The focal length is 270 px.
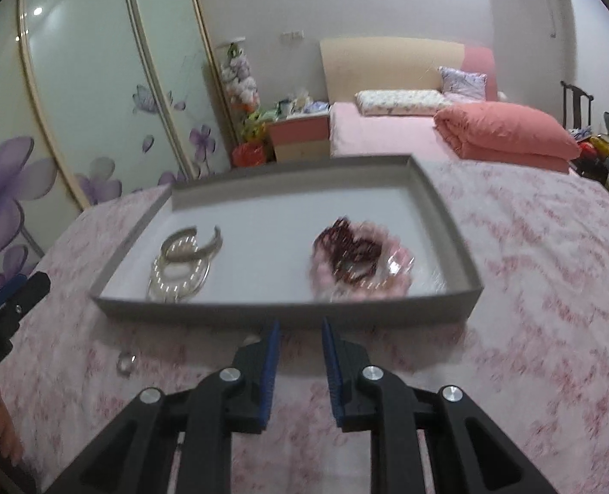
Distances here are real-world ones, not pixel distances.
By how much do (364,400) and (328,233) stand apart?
0.157 metres

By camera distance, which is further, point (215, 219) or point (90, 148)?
point (90, 148)

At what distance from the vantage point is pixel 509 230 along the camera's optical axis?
0.686ft

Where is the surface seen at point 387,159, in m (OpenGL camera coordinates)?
(0.098, 0.105, -0.292)

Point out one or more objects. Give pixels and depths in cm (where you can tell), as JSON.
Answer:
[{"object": "ring", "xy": [126, 363]}, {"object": "dark red bead string", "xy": [351, 249]}, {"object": "shallow grey tray", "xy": [289, 313], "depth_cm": 15.6}, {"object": "pink bead bracelet", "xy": [362, 287]}]

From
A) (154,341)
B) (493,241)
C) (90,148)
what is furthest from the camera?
(90,148)

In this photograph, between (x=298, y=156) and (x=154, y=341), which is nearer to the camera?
(x=154, y=341)

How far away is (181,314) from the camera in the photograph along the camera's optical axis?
6.84 inches

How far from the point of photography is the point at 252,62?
1752 mm

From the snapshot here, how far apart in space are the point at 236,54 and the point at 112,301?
2090 mm

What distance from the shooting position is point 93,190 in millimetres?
834

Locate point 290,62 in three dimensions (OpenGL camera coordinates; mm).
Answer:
(-103, 1488, -1749)

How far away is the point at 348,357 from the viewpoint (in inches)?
3.44

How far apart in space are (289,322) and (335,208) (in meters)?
0.148

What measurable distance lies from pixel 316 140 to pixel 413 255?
1.823 m

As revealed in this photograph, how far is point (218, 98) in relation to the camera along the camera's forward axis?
1886 millimetres

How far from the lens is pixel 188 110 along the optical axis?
4.877 ft

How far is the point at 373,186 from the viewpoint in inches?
11.66
